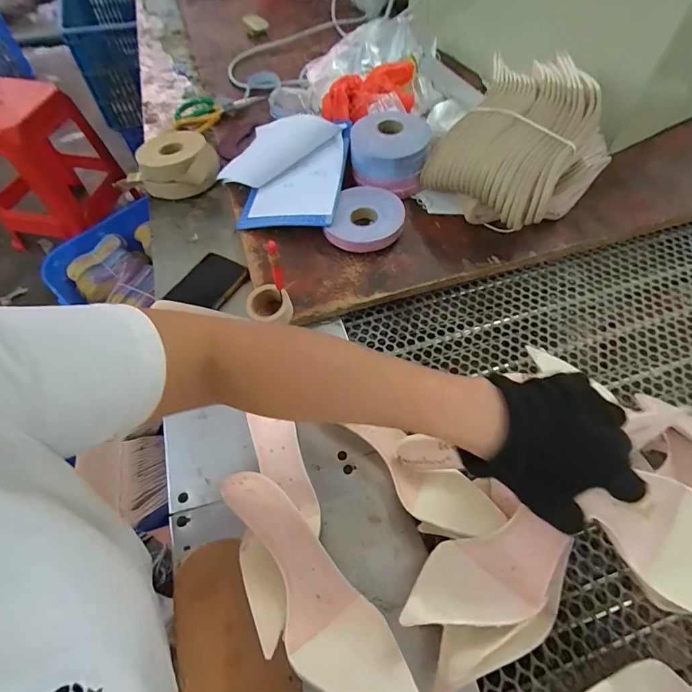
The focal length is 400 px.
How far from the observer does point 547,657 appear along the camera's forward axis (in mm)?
351

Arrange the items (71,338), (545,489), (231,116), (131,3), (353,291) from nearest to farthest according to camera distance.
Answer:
1. (71,338)
2. (545,489)
3. (353,291)
4. (231,116)
5. (131,3)

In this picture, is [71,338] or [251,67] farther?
[251,67]

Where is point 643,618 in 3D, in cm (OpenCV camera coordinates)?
(27.7, 25.4, 37.4)

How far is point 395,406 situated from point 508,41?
0.92 m

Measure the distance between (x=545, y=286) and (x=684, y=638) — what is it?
16.32 inches

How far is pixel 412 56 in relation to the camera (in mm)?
730

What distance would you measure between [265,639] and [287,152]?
61.2 cm

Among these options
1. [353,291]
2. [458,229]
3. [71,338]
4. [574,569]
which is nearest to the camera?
[71,338]

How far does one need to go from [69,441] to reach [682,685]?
499mm

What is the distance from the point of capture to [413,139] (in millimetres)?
576

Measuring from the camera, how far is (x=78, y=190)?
1.79 m

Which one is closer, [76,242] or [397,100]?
[397,100]

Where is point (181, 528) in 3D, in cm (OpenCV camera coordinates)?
(-16.4, 18.3, 40.3)

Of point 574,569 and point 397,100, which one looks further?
point 397,100

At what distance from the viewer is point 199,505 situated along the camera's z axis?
417mm

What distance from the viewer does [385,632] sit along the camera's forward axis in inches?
11.39

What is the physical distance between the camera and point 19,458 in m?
0.19

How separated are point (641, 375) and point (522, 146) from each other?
12.89 inches

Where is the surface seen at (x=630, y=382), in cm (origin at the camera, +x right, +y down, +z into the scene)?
(35.7, 4.6, 50.4)

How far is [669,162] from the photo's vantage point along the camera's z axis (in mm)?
662

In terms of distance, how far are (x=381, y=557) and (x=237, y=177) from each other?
1.860ft

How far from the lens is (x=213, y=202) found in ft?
2.13
